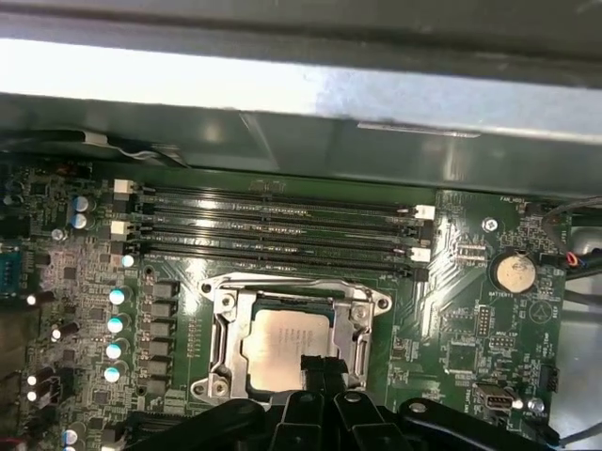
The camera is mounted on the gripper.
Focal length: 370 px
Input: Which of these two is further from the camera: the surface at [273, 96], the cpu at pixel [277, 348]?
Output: The cpu at pixel [277, 348]
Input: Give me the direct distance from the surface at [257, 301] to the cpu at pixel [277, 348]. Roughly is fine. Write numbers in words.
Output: One inch
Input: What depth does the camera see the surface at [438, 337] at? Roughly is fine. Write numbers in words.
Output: Eight inches
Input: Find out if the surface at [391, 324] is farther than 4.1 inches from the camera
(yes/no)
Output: Yes
